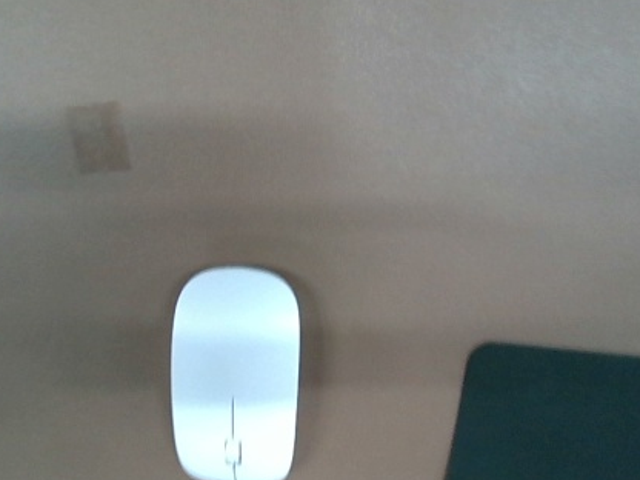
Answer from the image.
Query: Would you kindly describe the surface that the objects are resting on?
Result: They are resting on a plain, brownish flat surface.
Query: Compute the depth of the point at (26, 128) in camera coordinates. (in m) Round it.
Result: The camera is 0.26 m from the point at (26, 128).
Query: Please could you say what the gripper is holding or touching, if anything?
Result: Nothing that can be seen
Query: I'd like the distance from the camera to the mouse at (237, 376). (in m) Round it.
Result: 0.27 m or so.
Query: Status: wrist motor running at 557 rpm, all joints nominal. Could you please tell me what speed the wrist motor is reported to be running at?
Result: The wrist motor is reported to be running at 557 rpm.
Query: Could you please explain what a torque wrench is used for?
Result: A torque wrench is used to tighten a nut or bolt to a specific torque.
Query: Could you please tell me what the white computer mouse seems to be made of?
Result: Smooth plastic
